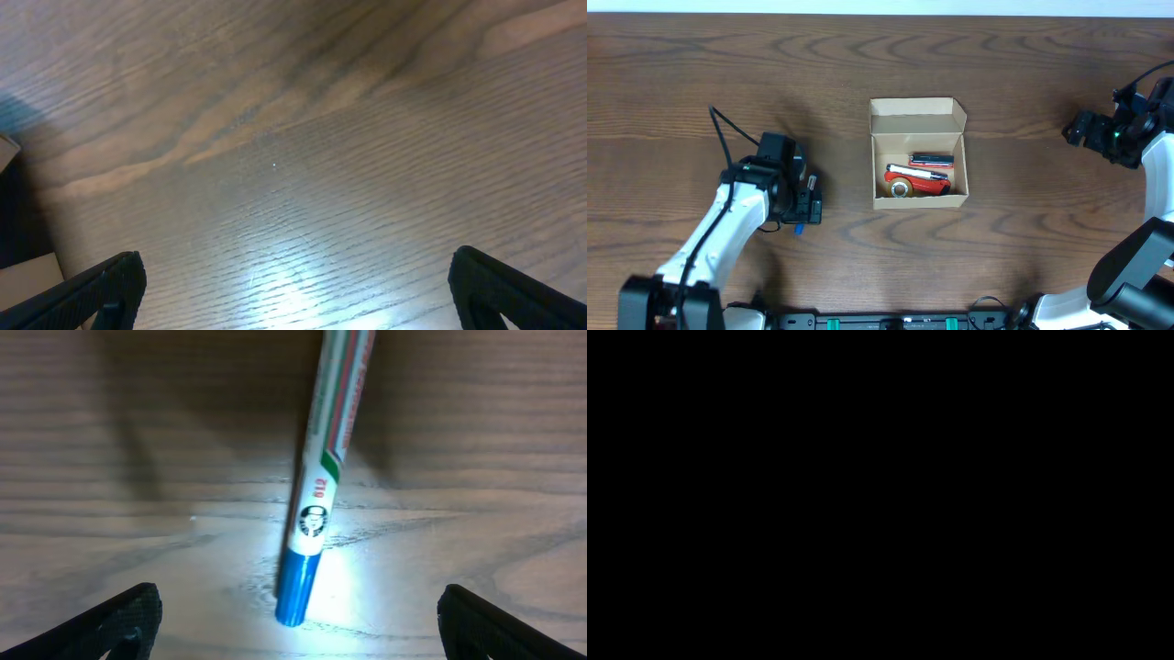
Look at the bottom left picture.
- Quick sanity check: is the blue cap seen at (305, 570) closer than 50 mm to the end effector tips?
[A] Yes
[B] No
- [A] Yes
